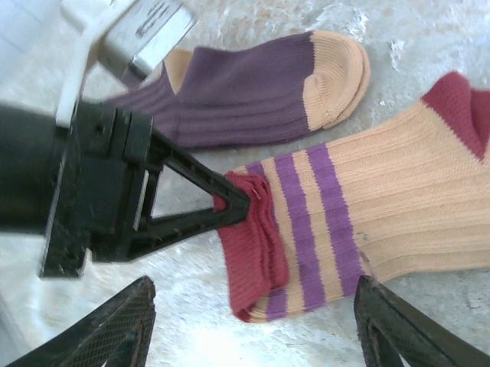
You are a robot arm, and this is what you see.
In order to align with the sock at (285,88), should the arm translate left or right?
right
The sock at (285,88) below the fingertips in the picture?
no
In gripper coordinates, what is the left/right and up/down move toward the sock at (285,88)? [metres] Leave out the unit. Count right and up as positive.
(0.02, 0.04)
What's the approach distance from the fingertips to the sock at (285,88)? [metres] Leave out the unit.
0.15
